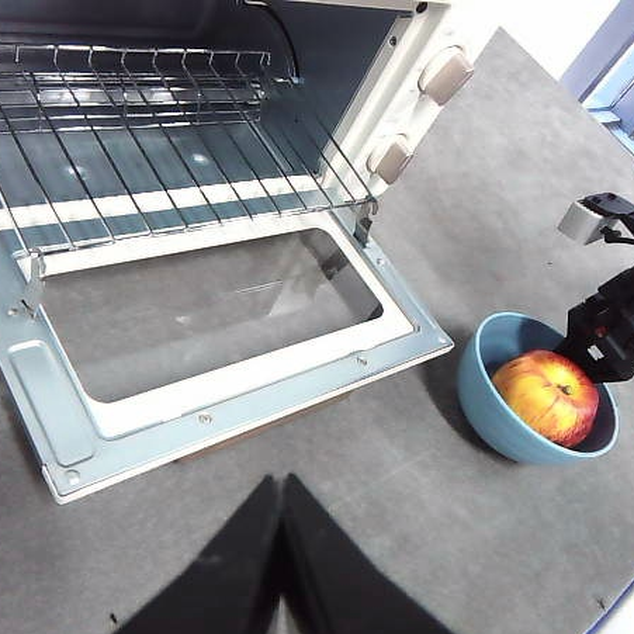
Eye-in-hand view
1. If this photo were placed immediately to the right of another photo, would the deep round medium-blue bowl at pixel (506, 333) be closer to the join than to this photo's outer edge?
no
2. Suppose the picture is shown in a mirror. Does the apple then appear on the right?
no
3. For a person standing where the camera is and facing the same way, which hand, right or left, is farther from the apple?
left
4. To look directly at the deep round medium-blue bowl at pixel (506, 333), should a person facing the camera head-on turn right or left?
left
